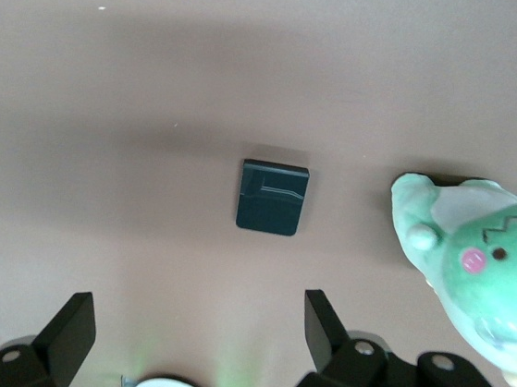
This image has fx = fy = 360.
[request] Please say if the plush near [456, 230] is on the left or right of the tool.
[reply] Right.
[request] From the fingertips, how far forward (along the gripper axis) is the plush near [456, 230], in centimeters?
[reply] 10.2 centimeters.
